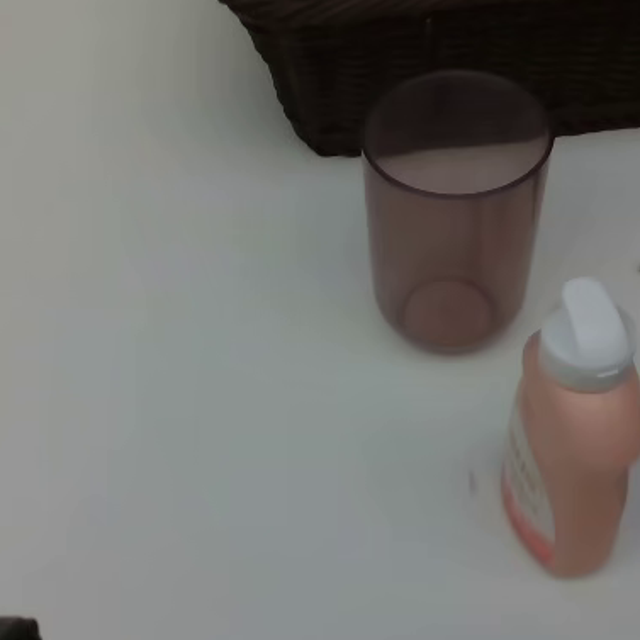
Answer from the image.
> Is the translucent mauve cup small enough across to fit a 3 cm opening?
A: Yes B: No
B
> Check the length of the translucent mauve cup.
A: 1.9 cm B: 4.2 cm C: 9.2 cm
C
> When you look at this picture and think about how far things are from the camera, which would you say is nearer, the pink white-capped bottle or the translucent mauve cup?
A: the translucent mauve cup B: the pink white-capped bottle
B
